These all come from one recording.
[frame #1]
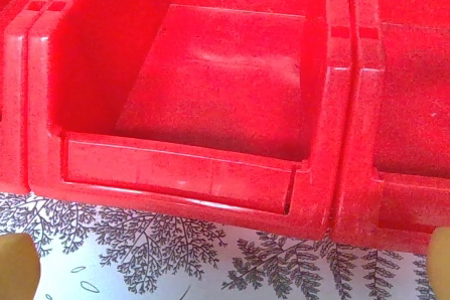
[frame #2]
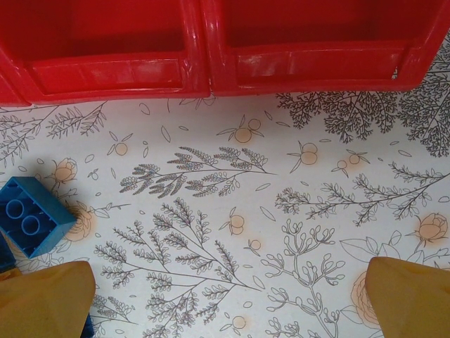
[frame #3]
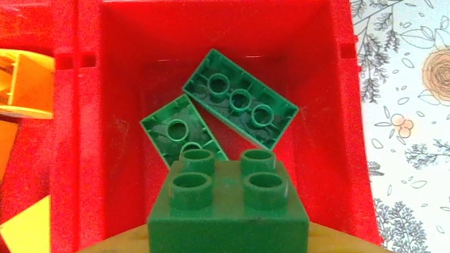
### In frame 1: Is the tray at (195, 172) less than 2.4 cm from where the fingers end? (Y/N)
N.

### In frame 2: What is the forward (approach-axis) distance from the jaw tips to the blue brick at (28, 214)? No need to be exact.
9 cm.

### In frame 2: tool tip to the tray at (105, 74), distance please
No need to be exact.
14 cm.

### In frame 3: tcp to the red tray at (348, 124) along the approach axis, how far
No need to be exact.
5 cm.

